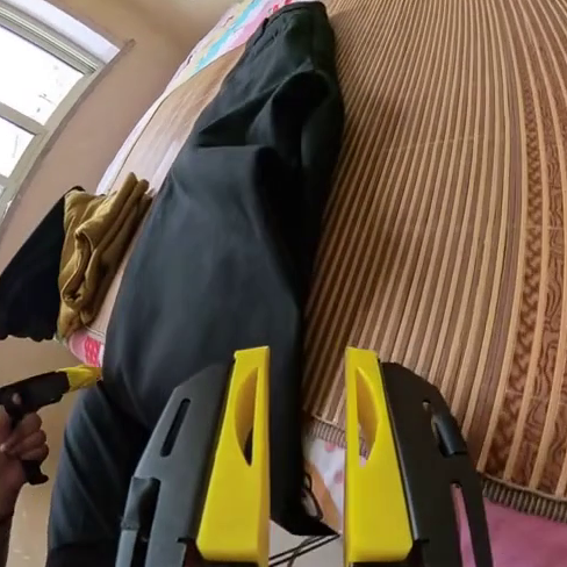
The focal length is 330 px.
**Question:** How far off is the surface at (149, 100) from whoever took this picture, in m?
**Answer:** The surface at (149, 100) sits about 1.500 meters away.

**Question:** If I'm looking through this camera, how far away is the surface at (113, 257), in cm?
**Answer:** That's 50.3 centimeters.

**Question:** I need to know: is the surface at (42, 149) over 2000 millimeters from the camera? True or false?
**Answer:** false

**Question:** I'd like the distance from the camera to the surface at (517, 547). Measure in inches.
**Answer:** Approximately 3.1 inches.

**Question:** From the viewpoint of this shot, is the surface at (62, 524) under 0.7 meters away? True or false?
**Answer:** true

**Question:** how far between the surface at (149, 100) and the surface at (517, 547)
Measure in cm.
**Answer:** 192.7 centimeters

